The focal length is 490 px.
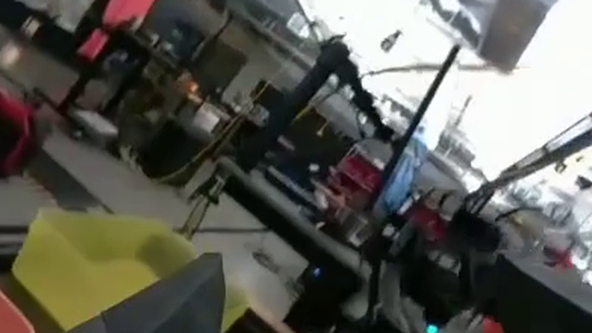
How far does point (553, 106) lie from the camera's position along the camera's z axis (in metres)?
3.983

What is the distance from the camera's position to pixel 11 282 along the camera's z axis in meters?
0.488

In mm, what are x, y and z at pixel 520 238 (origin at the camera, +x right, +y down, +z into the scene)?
(269, 86, 572)

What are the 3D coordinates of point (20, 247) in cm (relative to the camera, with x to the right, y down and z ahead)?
(-28.5, 8.5, 51.5)

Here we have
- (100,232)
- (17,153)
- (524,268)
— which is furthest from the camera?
(17,153)

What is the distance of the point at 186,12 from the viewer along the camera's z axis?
4.151 metres

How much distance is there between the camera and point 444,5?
4055 mm

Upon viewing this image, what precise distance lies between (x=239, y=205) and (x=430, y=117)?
1.590 ft

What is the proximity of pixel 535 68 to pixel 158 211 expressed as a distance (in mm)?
3272

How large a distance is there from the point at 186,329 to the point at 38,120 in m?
2.934

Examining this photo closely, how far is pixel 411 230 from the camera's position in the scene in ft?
1.838

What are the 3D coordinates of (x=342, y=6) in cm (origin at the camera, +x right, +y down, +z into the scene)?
(42.8, -143.2, 445.8)

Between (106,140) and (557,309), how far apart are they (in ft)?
15.019

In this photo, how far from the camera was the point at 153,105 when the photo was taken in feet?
14.727

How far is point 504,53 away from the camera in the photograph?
154.47 inches

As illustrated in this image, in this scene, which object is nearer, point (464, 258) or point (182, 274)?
point (182, 274)

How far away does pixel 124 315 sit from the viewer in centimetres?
7.5

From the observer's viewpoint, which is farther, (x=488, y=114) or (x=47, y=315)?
(x=488, y=114)

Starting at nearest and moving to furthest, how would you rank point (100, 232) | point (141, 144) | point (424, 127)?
point (100, 232) → point (424, 127) → point (141, 144)

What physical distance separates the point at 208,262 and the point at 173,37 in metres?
4.301

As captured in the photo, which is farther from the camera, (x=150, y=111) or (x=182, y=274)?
(x=150, y=111)

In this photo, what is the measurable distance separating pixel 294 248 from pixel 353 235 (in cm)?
24.7

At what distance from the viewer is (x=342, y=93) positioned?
1302 millimetres
